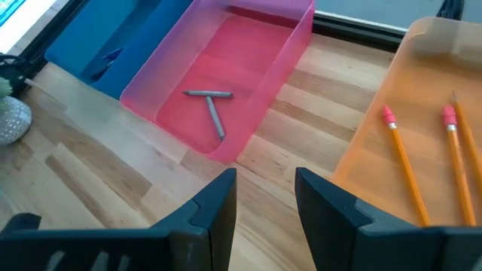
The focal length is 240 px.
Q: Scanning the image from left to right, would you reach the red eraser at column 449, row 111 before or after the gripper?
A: After
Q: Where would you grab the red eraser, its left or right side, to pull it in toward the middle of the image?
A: Left
